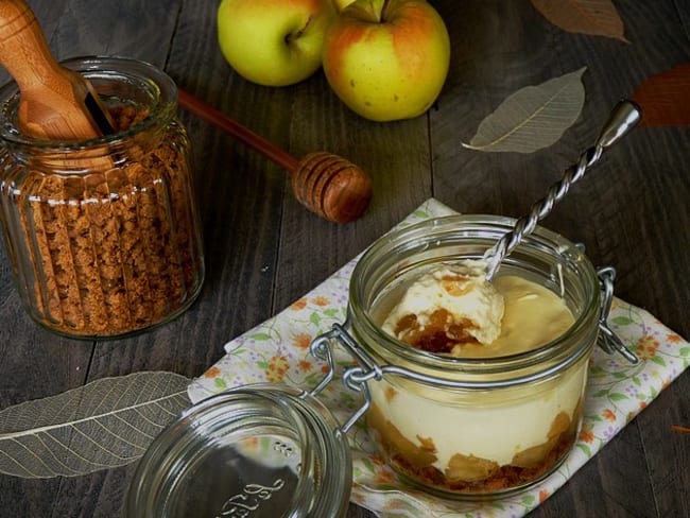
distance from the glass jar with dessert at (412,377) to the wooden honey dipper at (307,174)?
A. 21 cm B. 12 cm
A
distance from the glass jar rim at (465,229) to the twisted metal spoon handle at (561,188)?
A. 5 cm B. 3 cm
A
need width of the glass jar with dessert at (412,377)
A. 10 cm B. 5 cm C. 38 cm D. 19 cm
A
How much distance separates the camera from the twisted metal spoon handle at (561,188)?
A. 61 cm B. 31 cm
A
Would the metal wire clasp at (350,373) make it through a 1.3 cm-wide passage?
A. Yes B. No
B
